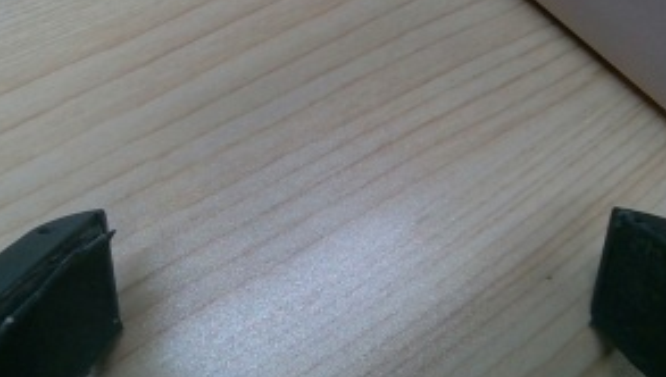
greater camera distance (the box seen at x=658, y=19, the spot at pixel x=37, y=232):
the box seen at x=658, y=19
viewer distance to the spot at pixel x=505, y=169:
0.120 metres
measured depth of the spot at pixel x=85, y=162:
0.114 metres
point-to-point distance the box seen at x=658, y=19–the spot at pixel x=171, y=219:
0.118 metres
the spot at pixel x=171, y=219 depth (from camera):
0.109 metres
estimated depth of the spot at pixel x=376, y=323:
0.101 metres
